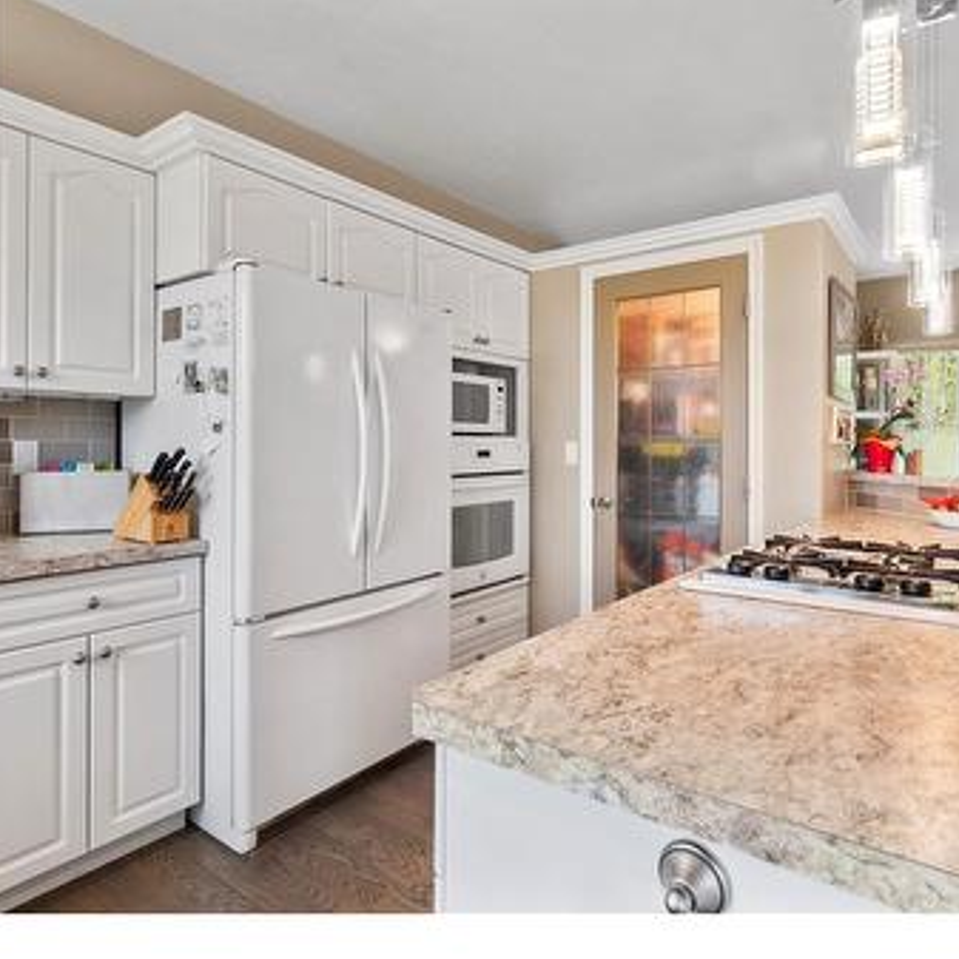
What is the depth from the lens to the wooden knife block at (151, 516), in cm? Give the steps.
Edge pixels: (115, 525), (193, 525)
Real size across the view ≈ 23.0 cm
Apparent size = 193 - 115 = 78 px
Focal length ≈ 660 px
Distance = focal length · real size / apparent size = 660 · 23.0 / 78 = 194.6 cm
